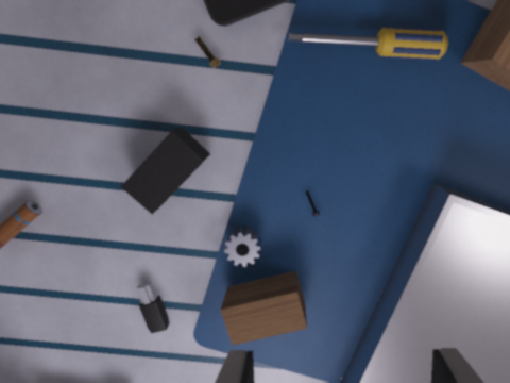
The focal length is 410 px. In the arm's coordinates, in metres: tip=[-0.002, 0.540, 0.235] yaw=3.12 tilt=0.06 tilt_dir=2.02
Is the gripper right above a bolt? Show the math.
Bolt: pixel (311, 203)
Where the gripper would land: (307, 180)
Error right in the image ≈ 0.003 m
Error up in the image ≈ -0.018 m
Image right, in the arm's axes = (cos(yaw), sin(yaw)) = (cos(3.12), sin(3.12)) = (-1.000, 0.022)
Image up, in the arm's axes = (-sin(yaw), cos(yaw)) = (-0.022, -1.000)
Move = error right · image right + error up · image up = 0.003 · (-1.000, 0.022) + (-0.018) · (-0.022, -1.000) = (-0.003, 0.018) m
Target = tip + move = (-0.002, 0.540) + (-0.003, 0.018) = (-0.005, 0.558) m
Length of the move = √((-0.003)² + 0.018²) = 0.018 m
Lined up (within 0.02 m)? 0.018 < 0.02, so yes
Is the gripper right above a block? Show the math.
Block: pixel (264, 309)
Where the gripper would land: (307, 180)
Error right in the image ≈ -0.036 m
Error up in the image ≈ -0.092 m
Image right, in the arm's axes = (cos(yaw), sin(yaw)) = (cos(3.12), sin(3.12)) = (-1.000, 0.022)
Image up, in the arm's axes = (-sin(yaw), cos(yaw)) = (-0.022, -1.000)
Move = error right · image right + error up · image up = -0.036 · (-1.000, 0.022) + (-0.092) · (-0.022, -1.000) = (0.038, 0.091) m
Target = tip + move = (-0.002, 0.540) + (0.038, 0.091) = (0.036, 0.631) m
Length of the move = √(0.038² + 0.091²) = 0.099 m
Lined up (within 0.02 m)? 0.099 ≥ 0.02, so no
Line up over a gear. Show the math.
Gear: pixel (243, 251)
Where the gripper would land: (307, 180)
Error right in the image ≈ -0.053 m
Error up in the image ≈ -0.055 m
Image right, in the arm's axes = (cos(yaw), sin(yaw)) = (cos(3.12), sin(3.12)) = (-1.000, 0.022)
Image up, in the arm's axes = (-sin(yaw), cos(yaw)) = (-0.022, -1.000)
Move = error right · image right + error up · image up = -0.053 · (-1.000, 0.022) + (-0.055) · (-0.022, -1.000) = (0.054, 0.054) m
Target = tip + move = (-0.002, 0.540) + (0.054, 0.054) = (0.052, 0.594) m
Length of the move = √(0.054² + 0.054²) = 0.076 m
Lined up before moving (within 0.02 m)? 0.076 ≥ 0.02, so no
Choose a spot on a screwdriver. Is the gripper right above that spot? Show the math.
Screwdriver: pixel (388, 42)
Where the gripper would land: (307, 180)
Error right in the image ≈ 0.057 m
Error up in the image ≈ 0.102 m
Image right, in the arm's axes = (cos(yaw), sin(yaw)) = (cos(3.12), sin(3.12)) = (-1.000, 0.022)
Image up, in the arm's axes = (-sin(yaw), cos(yaw)) = (-0.022, -1.000)
Move = error right · image right + error up · image up = 0.057 · (-1.000, 0.022) + 0.102 · (-0.022, -1.000) = (-0.059, -0.101) m
Target = tip + move = (-0.002, 0.540) + (-0.059, -0.101) = (-0.061, 0.439) m
Length of the move = √((-0.059)² + (-0.101)²) = 0.117 m
Lined up (within 0.02 m)? 0.117 ≥ 0.02, so no
